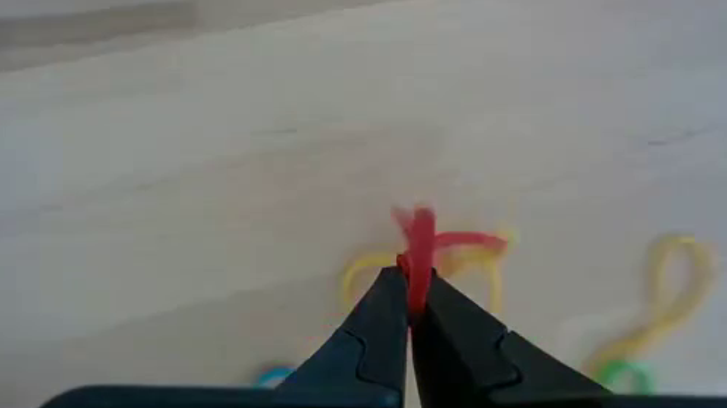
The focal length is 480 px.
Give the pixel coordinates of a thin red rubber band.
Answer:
[429, 249]

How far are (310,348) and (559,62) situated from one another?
0.485 ft

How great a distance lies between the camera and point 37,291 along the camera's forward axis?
0.520 feet

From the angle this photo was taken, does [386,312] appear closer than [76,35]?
Yes

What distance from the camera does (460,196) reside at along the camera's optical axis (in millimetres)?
186

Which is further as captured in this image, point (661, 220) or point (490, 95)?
point (661, 220)

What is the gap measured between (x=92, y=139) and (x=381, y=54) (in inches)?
4.14

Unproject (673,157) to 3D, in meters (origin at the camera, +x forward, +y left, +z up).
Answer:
(0.203, -0.131, 0.020)

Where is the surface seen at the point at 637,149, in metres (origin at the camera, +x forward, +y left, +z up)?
(0.199, -0.113, 0.022)

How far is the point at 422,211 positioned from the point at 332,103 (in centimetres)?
5.3

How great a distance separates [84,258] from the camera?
161 mm

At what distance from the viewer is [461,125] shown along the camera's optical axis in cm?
18.3

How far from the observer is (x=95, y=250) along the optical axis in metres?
0.161

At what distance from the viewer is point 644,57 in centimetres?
19.5

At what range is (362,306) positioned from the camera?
0.273 feet

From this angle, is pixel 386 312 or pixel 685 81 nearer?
pixel 386 312

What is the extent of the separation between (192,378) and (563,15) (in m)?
0.198

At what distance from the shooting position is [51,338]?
0.161 m
